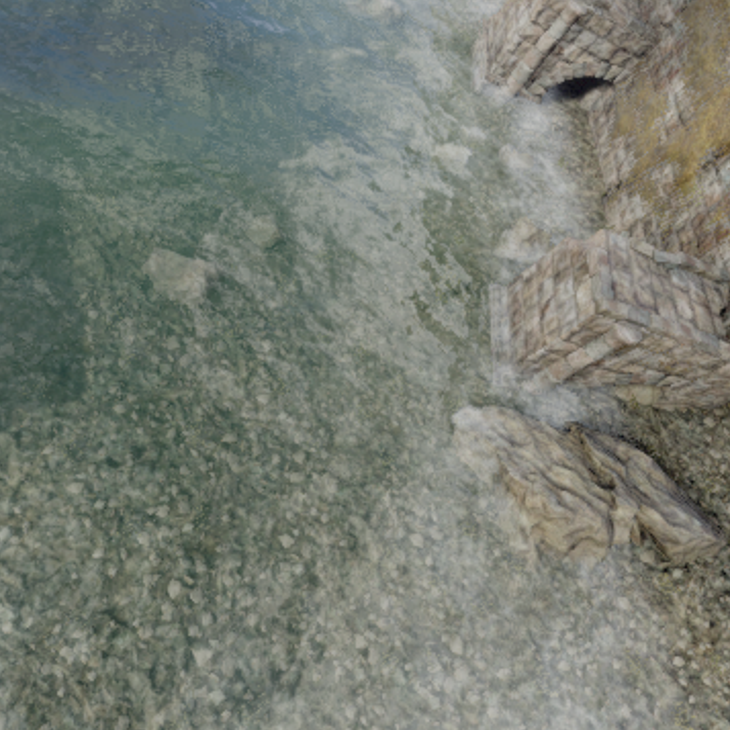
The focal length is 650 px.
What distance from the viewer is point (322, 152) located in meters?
15.4

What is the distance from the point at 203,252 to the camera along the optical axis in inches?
506

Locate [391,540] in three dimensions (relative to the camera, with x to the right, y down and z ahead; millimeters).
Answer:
(471, 2914, 11153)

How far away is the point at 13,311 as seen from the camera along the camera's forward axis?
10.9 m

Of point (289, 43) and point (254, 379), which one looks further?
point (289, 43)

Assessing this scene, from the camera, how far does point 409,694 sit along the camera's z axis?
33.1ft

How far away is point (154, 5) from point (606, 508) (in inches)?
603

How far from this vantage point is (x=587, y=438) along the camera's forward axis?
12206mm

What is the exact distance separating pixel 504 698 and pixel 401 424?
4745 mm

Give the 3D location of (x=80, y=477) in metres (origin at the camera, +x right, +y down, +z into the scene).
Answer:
(-4.17, 1.62, 10.00)

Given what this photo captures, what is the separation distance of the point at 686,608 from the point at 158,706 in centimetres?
892

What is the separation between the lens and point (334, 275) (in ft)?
44.8

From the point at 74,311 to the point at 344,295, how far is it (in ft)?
16.5

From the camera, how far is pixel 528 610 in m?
11.2

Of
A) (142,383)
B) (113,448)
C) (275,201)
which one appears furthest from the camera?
(275,201)

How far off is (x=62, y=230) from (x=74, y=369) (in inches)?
114

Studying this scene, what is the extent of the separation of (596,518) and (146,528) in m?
7.17

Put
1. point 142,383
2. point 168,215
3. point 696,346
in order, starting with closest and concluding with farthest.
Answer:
point 142,383
point 696,346
point 168,215

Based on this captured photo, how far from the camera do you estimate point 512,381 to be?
1336 centimetres

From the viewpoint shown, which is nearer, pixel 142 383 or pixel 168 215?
pixel 142 383

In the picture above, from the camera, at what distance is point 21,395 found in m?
10.3

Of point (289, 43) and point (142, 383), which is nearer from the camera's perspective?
point (142, 383)

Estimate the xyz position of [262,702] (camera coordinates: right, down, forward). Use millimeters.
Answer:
(-1384, 4617, 9385)
